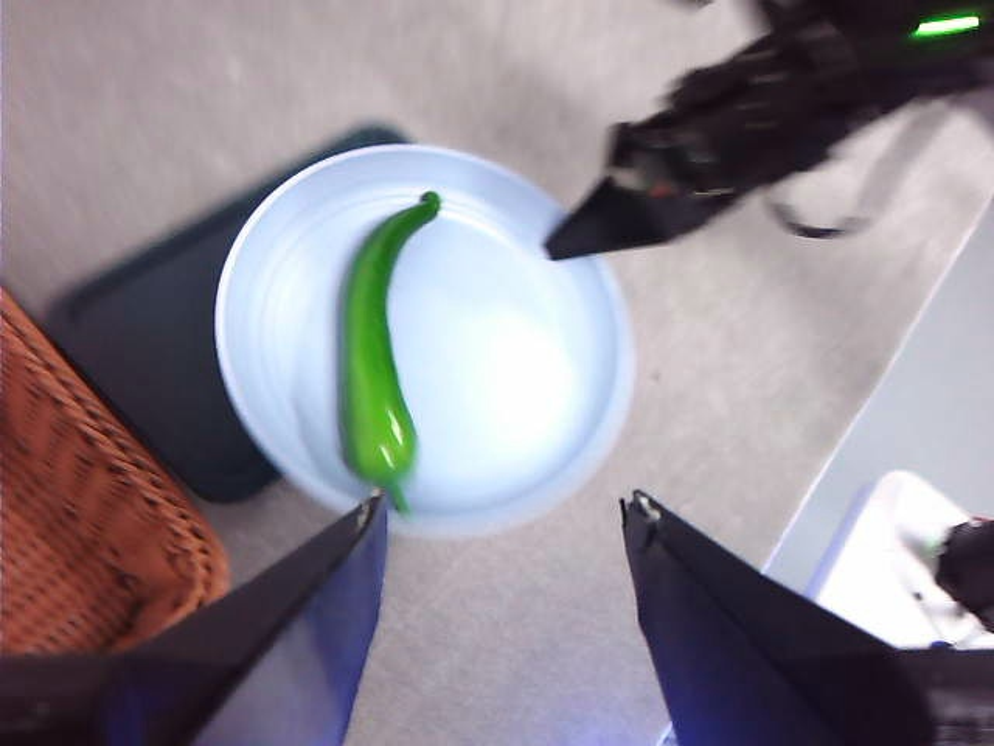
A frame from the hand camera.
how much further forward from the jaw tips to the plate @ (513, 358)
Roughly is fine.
295 millimetres
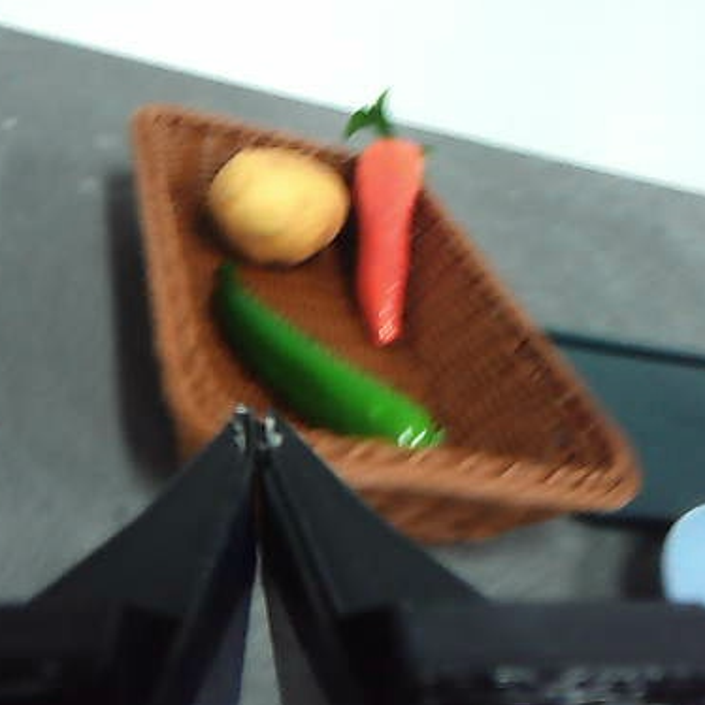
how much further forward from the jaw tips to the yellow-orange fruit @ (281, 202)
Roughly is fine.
332 millimetres
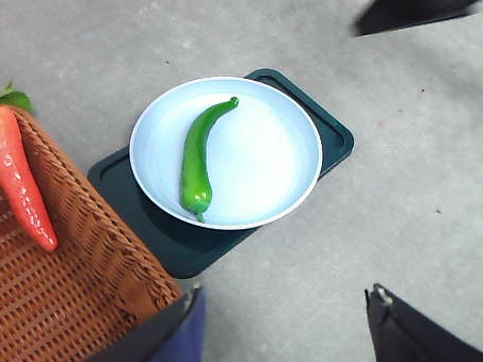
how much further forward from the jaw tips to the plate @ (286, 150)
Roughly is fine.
435 millimetres
